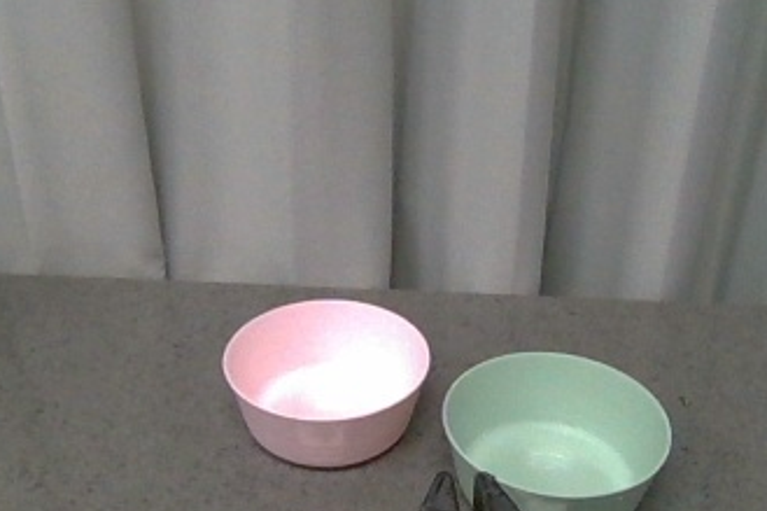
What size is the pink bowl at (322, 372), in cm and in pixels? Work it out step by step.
True span: about 11.5 cm
Edge pixels: (227, 382), (423, 382)
Span in pixels = 423 - 227 = 196 px
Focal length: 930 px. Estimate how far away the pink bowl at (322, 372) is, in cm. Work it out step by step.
Depth = focal length * true span / span in pixels = 930 * 11.5 / 196 = 54.6 cm
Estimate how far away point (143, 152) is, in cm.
66.6
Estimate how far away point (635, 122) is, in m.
0.654
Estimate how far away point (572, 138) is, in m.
0.668
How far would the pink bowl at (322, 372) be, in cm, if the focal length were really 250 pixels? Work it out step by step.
Depth = focal length * true span / span in pixels = 250 * 11.5 / 196 = 14.7 cm
